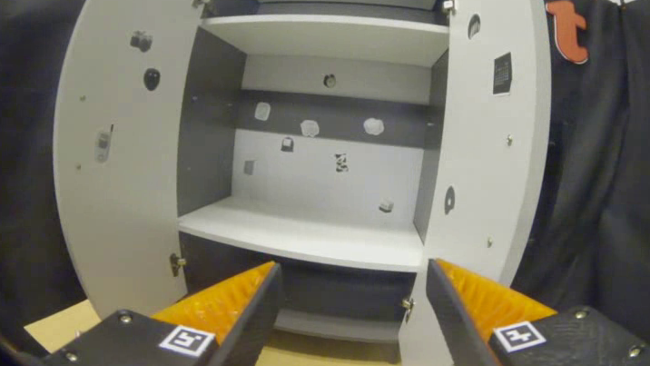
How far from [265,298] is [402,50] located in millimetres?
559

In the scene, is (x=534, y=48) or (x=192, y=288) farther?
(x=192, y=288)

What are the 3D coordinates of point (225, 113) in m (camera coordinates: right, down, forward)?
(-0.246, -0.184, 0.663)

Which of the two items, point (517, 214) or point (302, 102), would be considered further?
point (302, 102)

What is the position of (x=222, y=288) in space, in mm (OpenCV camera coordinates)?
(-48, 57, 124)

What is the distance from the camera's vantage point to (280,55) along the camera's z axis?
26.63 inches

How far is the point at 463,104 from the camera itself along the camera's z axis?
0.32 metres

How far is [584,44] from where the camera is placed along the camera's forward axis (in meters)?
0.59

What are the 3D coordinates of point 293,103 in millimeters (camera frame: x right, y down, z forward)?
(-81, -226, 703)

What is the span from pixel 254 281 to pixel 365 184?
609 millimetres

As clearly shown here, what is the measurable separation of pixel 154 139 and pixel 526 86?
0.50 m

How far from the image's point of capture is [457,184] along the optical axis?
0.33 meters

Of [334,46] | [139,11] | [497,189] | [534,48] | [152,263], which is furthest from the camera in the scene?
[334,46]

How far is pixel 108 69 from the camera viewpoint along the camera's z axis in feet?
0.89

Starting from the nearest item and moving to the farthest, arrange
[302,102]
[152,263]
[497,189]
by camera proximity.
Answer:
[497,189] → [152,263] → [302,102]

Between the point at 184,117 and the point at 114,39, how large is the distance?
24.8cm

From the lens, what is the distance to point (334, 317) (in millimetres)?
600

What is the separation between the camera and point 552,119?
2.256 ft

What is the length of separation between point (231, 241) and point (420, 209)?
41.7cm

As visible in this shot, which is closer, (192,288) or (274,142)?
(192,288)

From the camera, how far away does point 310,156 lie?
0.73 m

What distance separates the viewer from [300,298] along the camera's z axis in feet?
2.17

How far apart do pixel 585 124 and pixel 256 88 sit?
1.05 metres
